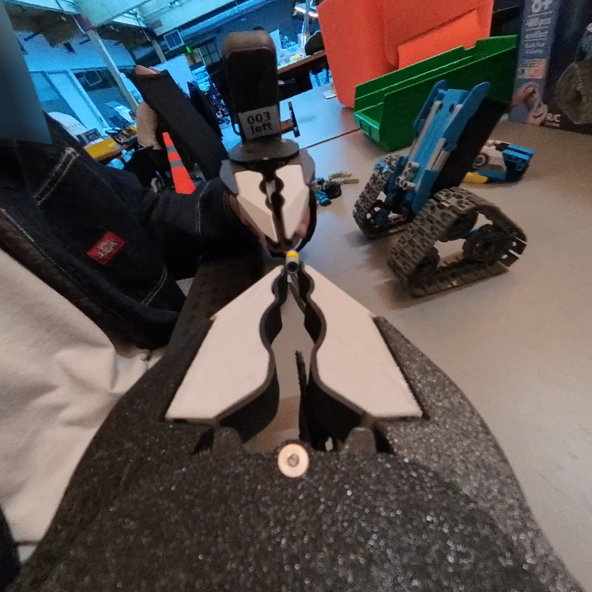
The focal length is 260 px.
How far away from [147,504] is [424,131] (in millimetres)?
309

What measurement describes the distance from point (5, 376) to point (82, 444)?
9.4cm

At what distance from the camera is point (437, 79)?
0.445 m

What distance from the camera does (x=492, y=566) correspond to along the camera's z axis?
0.039m

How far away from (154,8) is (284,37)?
256.8 centimetres

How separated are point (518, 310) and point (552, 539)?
0.495 ft

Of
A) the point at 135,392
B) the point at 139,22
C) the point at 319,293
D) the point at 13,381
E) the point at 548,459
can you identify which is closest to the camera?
the point at 135,392

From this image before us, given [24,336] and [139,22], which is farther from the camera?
[139,22]

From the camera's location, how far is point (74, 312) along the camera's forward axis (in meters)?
0.270

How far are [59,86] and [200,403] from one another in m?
7.508

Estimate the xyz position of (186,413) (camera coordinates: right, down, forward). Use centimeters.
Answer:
(-2.7, 2.9, 6.4)

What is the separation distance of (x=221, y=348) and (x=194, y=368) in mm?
10

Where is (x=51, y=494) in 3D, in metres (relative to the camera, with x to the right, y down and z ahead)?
(-0.217, 0.177, 0.233)

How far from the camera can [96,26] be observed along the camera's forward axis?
477.9 centimetres

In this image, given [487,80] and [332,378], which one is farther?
[487,80]

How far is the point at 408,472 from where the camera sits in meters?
0.050

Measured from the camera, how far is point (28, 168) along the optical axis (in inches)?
9.62

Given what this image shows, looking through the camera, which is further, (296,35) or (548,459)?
(296,35)

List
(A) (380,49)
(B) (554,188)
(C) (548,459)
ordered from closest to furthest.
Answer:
(C) (548,459)
(B) (554,188)
(A) (380,49)

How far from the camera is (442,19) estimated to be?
22.13 inches

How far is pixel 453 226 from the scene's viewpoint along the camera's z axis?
22.5cm

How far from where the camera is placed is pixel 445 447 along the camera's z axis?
5.8 cm

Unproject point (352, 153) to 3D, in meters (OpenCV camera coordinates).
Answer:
(0.131, -0.328, 0.597)
